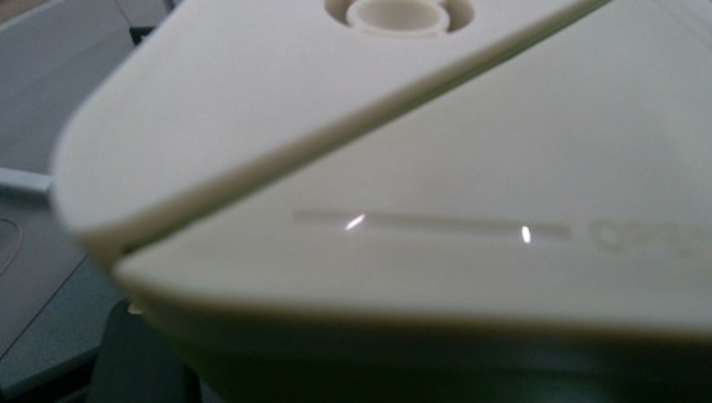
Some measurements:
Q: Tell me the distance from the viewpoint to the spot at (91, 340).
A: I'd estimate 0.14 metres.
Q: Tell me the distance from the viewpoint to the spot at (5, 296).
A: I'd estimate 0.98 metres.
Q: Tell me the distance from the viewpoint to the spot at (37, 26).
A: I'd estimate 1.93 metres.
